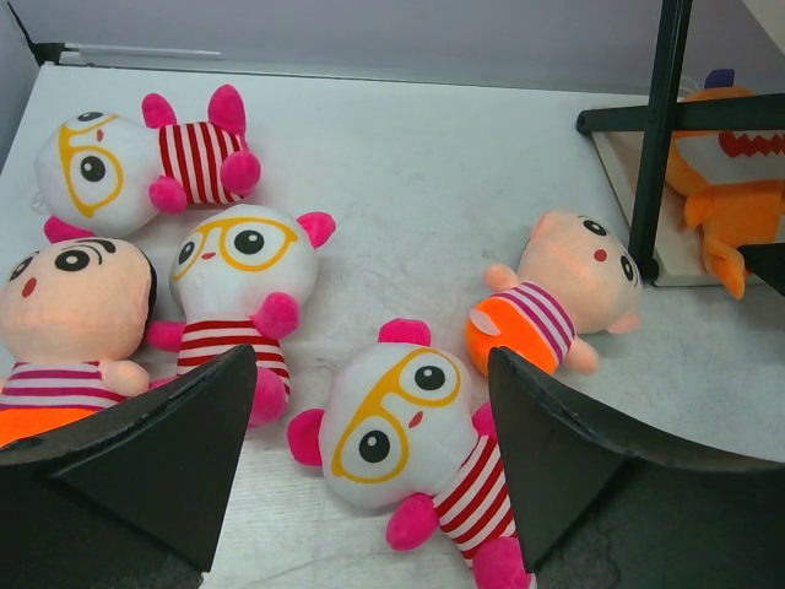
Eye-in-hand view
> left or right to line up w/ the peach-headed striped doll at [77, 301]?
Left.
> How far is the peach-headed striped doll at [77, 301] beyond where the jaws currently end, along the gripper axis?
11.7cm.
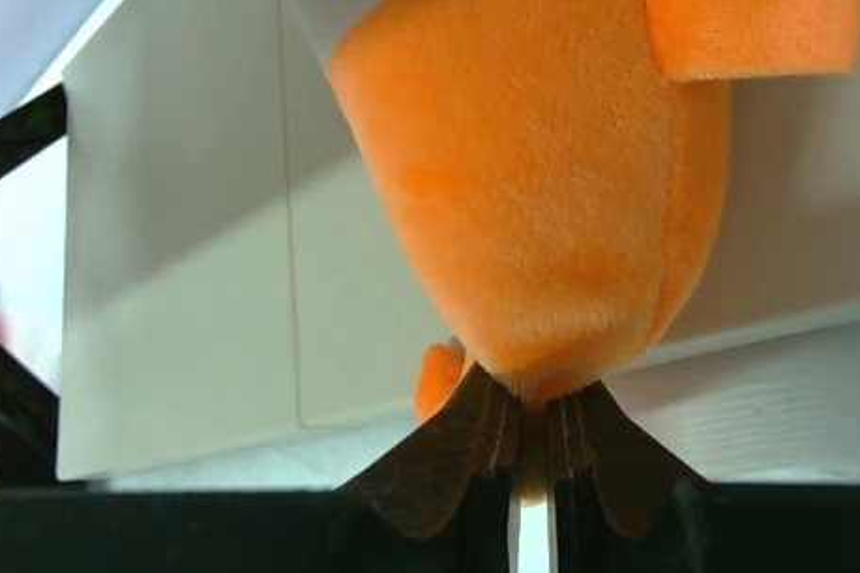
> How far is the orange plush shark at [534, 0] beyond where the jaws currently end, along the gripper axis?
1.9cm.
